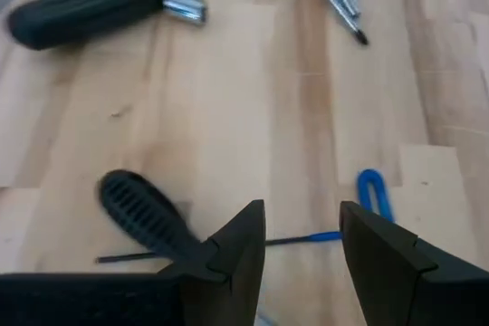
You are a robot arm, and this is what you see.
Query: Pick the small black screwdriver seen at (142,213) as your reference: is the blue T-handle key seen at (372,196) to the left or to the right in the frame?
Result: right
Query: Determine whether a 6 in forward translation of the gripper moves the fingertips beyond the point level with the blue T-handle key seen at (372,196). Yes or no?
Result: yes
